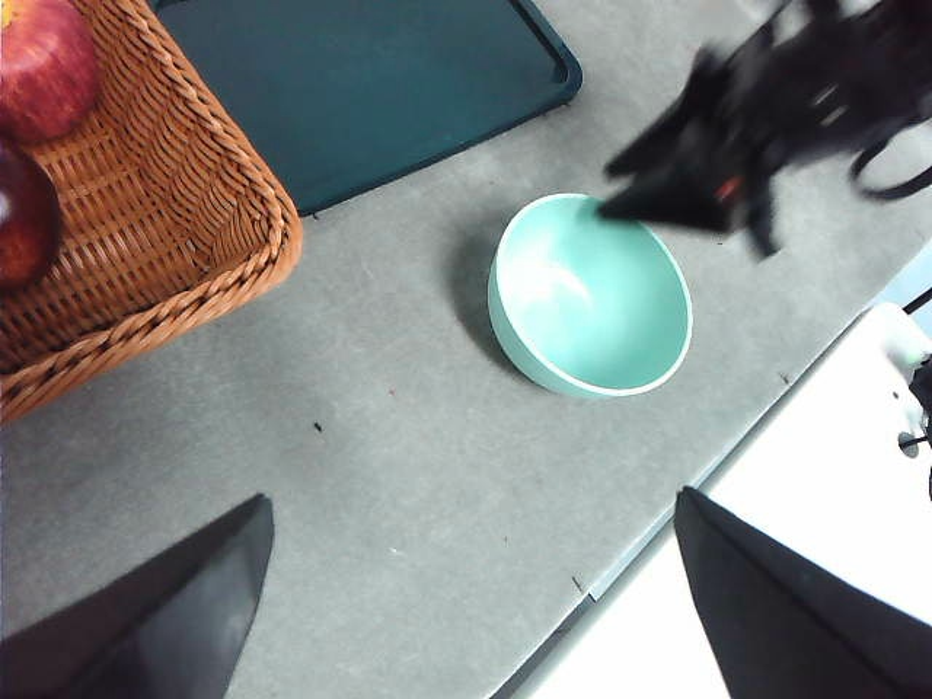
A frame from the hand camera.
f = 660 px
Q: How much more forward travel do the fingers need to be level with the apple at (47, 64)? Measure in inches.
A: Counting only the direction the gripper points, the apple at (47, 64) is ahead of the jaw tips by 7.7in.
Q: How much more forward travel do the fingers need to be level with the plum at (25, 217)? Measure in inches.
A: Counting only the direction the gripper points, the plum at (25, 217) is ahead of the jaw tips by 6.2in.
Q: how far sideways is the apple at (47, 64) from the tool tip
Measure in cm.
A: To be in line with the apple at (47, 64), the fingertips should slide 18.1cm left.
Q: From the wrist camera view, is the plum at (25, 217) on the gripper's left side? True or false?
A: True.
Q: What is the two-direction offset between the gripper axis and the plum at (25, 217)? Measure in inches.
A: The in-plane displacement from the gripper axis to the plum at (25, 217) amounts to 7.0in left and 1.1in up.
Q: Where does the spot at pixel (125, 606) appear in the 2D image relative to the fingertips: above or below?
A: The spot at pixel (125, 606) appears below the fingertips in the 2D image.
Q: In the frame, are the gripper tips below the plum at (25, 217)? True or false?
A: True.
